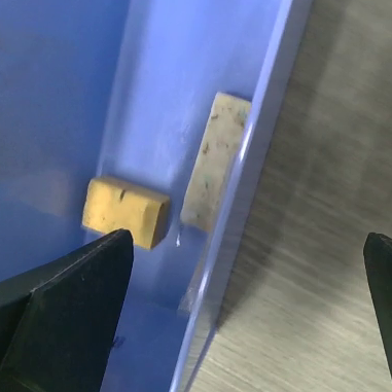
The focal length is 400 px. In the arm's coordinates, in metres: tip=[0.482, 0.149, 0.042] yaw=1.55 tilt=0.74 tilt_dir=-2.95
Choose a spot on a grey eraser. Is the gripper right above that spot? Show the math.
Grey eraser: at (213, 158)
Going straight down, the gripper lands at: (257, 228)
Offset right in the picture: about -0.014 m
Offset up in the picture: about 0.030 m
Picture right, in the arm's axes = (cos(yaw), sin(yaw)) = (cos(1.55), sin(1.55)) = (0.021, 1.000)
Picture up, in the arm's axes = (-sin(yaw), cos(yaw)) = (-1.000, 0.021)
Move = offset right * picture right + offset up * picture up = -0.014 * (0.021, 1.000) + 0.030 * (-1.000, 0.021) = (-0.030, -0.013) m
Goal = tip + move = (0.482, 0.149) + (-0.030, -0.013) = (0.452, 0.136) m
Distance to move = sqrt((-0.030)^2 + (-0.013)^2) = 0.033 m
Lined up (within 0.02 m)? 0.033 >= 0.02, so no
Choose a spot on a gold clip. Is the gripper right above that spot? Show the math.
Gold clip: at (127, 206)
Going straight down, the gripper lands at: (257, 228)
Offset right in the picture: about -0.049 m
Offset up in the picture: about 0.010 m
Picture right, in the arm's axes = (cos(yaw), sin(yaw)) = (cos(1.55), sin(1.55)) = (0.021, 1.000)
Picture up, in the arm's axes = (-sin(yaw), cos(yaw)) = (-1.000, 0.021)
Move = offset right * picture right + offset up * picture up = -0.049 * (0.021, 1.000) + 0.010 * (-1.000, 0.021) = (-0.011, -0.049) m
Goal = tip + move = (0.482, 0.149) + (-0.011, -0.049) = (0.471, 0.100) m
Distance to move = sqrt((-0.011)^2 + (-0.049)^2) = 0.050 m
Lined up (within 0.02 m)? 0.050 >= 0.02, so no
